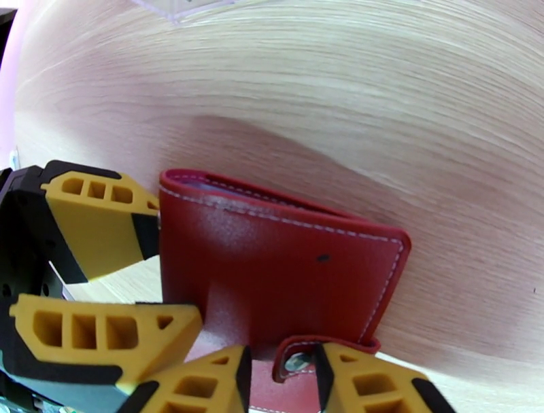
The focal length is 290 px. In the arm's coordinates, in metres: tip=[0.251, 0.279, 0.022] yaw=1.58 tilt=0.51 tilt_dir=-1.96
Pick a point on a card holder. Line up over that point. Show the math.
Card holder: at (273, 257)
Where the gripper would land: (288, 355)
Gap right in the picture ≈ -0.004 m
Gap up in the picture ≈ 0.038 m
Picture right, in the arm's axes = (cos(yaw), sin(yaw)) = (cos(1.58), sin(1.58)) = (-0.009, 1.000)
Picture up, in the arm's axes = (-sin(yaw), cos(yaw)) = (-1.000, -0.009)
Move = gap right × picture right + gap up × picture up = -0.004 × (-0.009, 1.000) + 0.038 × (-1.000, -0.009) = (-0.038, -0.004) m
Goal = tip + move = (0.251, 0.279) + (-0.038, -0.004) = (0.213, 0.275) m
Length of the move = √((-0.038)² + (-0.004)²) = 0.038 m
Lined up before moving (within 0.02 m)? 0.038 ≥ 0.02, so no
